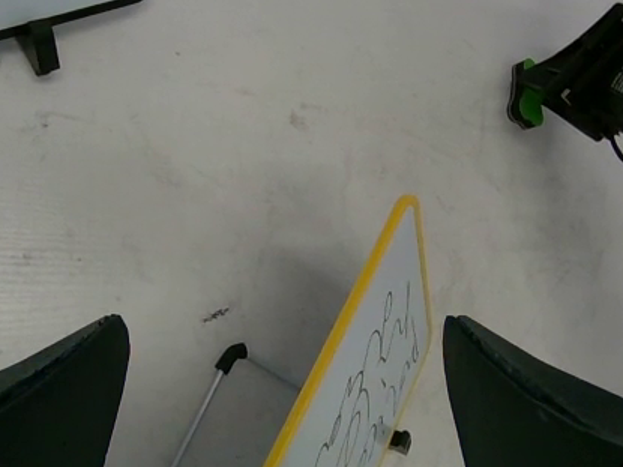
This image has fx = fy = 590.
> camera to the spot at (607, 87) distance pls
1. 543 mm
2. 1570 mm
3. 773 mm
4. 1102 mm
1.
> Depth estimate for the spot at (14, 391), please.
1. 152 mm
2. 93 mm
2.
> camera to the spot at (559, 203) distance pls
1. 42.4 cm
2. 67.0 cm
2.
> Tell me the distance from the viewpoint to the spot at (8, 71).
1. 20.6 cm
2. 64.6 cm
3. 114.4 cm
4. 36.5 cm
4.
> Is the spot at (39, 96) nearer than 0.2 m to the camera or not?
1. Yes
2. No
2.
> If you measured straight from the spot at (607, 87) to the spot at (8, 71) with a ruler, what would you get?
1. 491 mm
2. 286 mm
1.
